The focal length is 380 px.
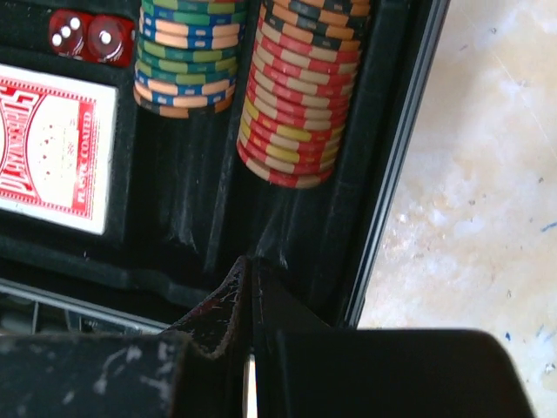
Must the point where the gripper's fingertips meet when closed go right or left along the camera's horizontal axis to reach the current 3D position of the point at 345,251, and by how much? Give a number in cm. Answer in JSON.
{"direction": "right", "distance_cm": 3.5}

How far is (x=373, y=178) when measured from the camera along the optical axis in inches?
5.42

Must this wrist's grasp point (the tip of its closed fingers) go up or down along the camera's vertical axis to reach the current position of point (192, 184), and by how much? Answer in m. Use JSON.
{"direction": "up", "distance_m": 0.033}

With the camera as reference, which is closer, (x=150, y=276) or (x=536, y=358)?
(x=150, y=276)

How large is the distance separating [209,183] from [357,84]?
0.253 ft

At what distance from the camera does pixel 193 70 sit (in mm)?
132

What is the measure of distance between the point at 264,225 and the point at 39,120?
0.357ft

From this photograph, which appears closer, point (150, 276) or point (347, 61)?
point (347, 61)

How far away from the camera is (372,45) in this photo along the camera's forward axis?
0.129 meters

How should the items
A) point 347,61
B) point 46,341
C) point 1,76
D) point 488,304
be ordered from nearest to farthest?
point 46,341, point 347,61, point 1,76, point 488,304

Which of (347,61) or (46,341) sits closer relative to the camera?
(46,341)

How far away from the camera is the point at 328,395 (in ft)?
0.099

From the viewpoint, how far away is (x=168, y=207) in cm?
18.0

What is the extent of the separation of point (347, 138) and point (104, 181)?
105mm

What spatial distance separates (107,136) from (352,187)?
10.4cm

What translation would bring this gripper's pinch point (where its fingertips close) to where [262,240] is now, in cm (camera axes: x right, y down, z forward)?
(0.2, -0.7, 2.8)

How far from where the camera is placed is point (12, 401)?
0.094 ft

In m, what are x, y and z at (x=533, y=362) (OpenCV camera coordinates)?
(0.124, 0.075, 0.185)

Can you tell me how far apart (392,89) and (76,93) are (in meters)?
0.127

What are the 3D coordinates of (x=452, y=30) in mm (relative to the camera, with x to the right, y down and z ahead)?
(71, -73, 156)

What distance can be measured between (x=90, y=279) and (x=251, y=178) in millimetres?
81

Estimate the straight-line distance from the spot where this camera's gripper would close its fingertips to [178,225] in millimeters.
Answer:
53

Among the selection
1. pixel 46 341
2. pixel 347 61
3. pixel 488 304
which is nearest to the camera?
pixel 46 341

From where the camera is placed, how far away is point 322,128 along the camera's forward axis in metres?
0.133

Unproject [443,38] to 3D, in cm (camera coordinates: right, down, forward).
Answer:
(6.8, -7.0, 15.7)

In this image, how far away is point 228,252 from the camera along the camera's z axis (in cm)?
16.7

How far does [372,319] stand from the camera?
0.622 ft
